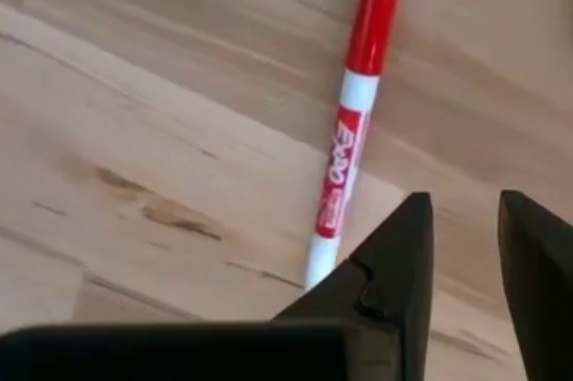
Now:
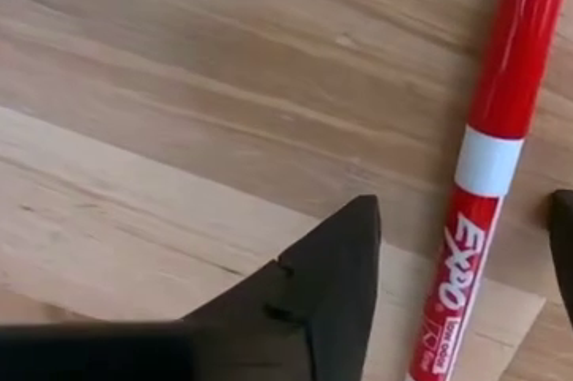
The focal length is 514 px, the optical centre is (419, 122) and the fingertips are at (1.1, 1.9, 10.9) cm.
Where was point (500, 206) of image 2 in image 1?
[364, 116]
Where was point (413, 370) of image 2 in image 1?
[316, 227]
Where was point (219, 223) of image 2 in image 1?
[206, 121]
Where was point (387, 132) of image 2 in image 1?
[299, 69]
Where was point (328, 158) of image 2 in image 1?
[268, 85]
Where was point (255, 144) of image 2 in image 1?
[227, 73]
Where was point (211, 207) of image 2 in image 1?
[202, 111]
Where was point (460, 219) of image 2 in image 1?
[339, 124]
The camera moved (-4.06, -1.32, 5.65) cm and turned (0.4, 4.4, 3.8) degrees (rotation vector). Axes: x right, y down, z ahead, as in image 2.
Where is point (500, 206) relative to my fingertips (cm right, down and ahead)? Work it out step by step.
In image 1: (364, 116)
Lens distortion: small
Corrected for the turn = (364, 116) rotated by (-0.4, -4.4, -3.8) degrees = (324, 125)
Shift in x = 324 - 500 = -176 px
Pixels from centre = 324 - 419 = -95 px
Depth = (focal length · move right - pixels from centre · move ahead) / shift = (514 · (-4.06) - (-95) · 5.65) / (-176) = (-2086.84 - (-536.75)) / (-176) = -1550.09 / (-176) = 8.8 cm
Right of the camera = (x - centre x) · depth / focal length = (500 - 419) · 8.8 / 514 = 1.4 cm
Down from the camera = (y - centre y) · depth / focal length = (206 - 122) · 8.8 / 514 = 1.4 cm
Offset = (right, down, depth) - fingertips = (1.4, 1.4, 8.8) - (1.1, 1.9, 10.9) = (0.3, -0.5, -2.1) cm
Would the fingertips close on that exact spot? maybe
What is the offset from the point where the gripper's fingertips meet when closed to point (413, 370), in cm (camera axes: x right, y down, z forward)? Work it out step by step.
In image 1: (316, 227)
Lens distortion: small
Corrected for the turn = (316, 227) rotated by (-0.4, -4.4, -3.8) degrees = (282, 241)
Shift in x = 282 - 413 = -131 px
Pixels from centre = 282 - 419 = -137 px
Depth = (focal length · move right - pixels from centre · move ahead) / shift = (514 · (-4.06) - (-137) · 5.65) / (-131) = (-2086.84 - (-774.05)) / (-131) = -1312.79 / (-131) = 10.0 cm
Right of the camera = (x - centre x) · depth / focal length = (413 - 419) · 10.0 / 514 = -0.1 cm
Down from the camera = (y - centre y) · depth / focal length = (370 - 122) · 10.0 / 514 = 4.8 cm
Offset = (right, down, depth) - fingertips = (-0.1, 4.8, 10.0) - (1.1, 1.9, 10.9) = (-1.2, 2.9, -0.9) cm
Would the fingertips close on that exact spot? no
